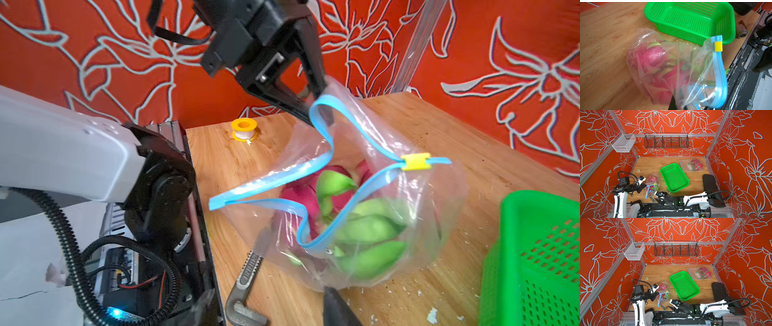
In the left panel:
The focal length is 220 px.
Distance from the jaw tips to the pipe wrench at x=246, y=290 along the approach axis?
Roughly 11.2 centimeters.
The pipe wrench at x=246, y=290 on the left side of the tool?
Yes.
